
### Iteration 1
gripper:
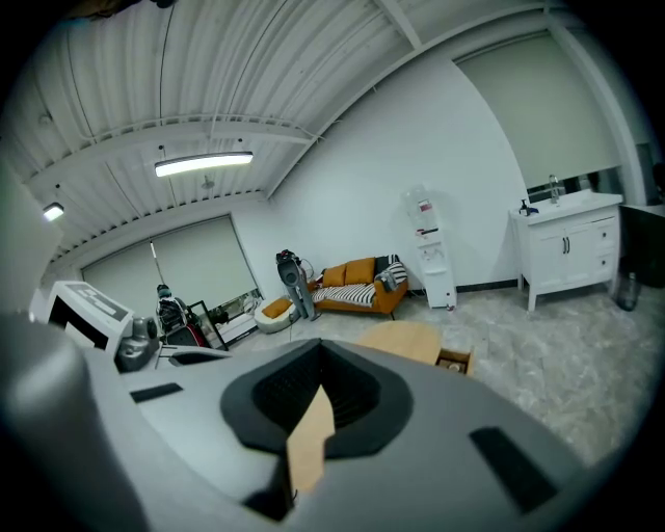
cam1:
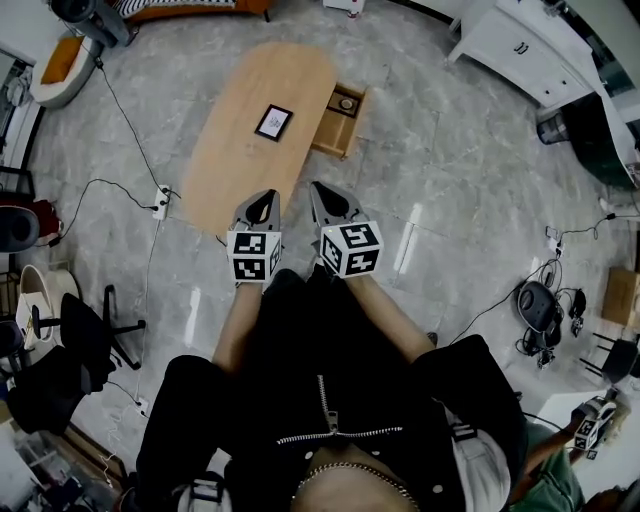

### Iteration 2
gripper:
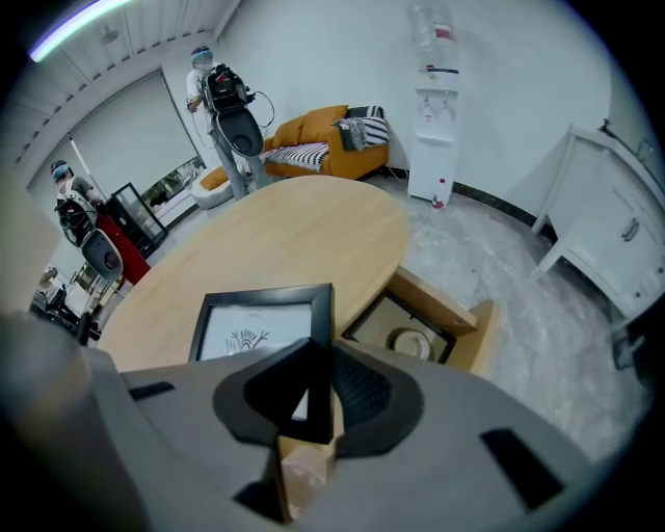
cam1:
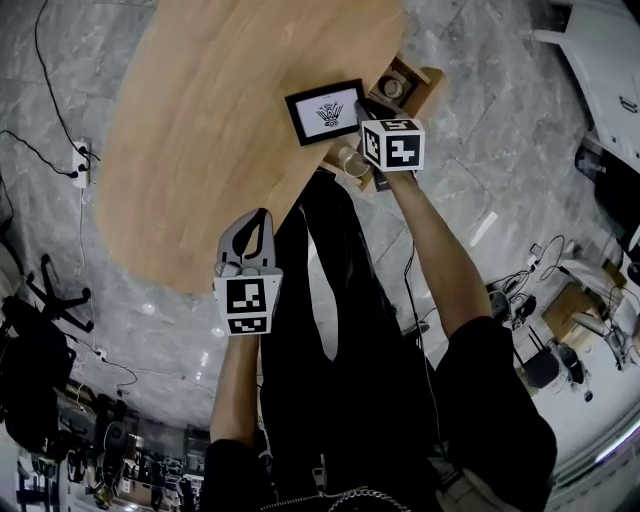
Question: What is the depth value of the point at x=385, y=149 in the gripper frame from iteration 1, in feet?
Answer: 5

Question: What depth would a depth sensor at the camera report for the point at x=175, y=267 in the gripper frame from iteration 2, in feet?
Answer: 1

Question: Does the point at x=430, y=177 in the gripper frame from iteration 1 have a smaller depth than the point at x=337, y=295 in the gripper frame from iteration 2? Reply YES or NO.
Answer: NO

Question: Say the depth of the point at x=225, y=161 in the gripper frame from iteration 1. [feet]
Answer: 5

